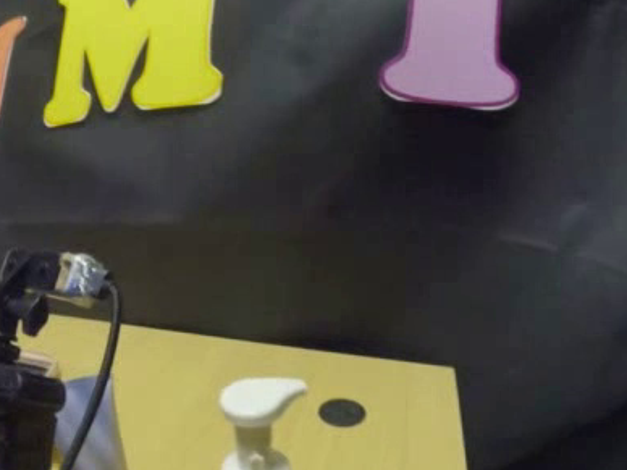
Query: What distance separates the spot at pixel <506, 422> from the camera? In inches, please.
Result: Around 28.9 inches.
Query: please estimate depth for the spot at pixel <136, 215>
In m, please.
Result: Around 0.787 meters.
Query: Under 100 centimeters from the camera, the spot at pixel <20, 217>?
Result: Yes.
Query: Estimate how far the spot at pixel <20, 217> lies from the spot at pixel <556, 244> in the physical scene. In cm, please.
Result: Around 84.7 centimeters.
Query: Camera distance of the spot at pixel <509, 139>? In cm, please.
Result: Around 66.1 centimeters.
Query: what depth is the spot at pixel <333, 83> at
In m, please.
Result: Around 0.685 meters.
